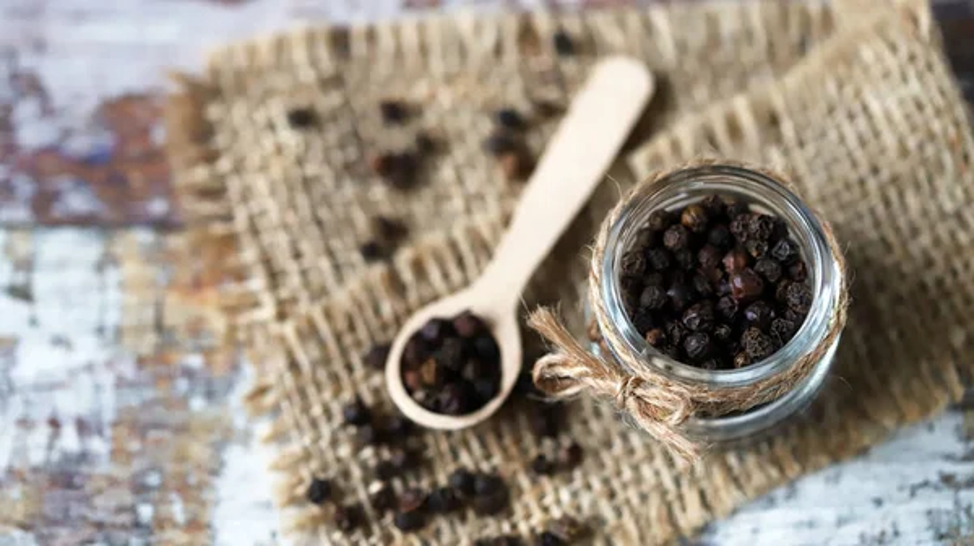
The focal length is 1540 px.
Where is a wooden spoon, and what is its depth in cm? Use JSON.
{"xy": [536, 229], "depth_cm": 30.1}
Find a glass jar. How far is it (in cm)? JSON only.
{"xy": [763, 369], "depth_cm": 24.8}
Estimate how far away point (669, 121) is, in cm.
31.5
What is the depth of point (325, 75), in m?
0.322
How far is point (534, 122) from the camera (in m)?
0.318
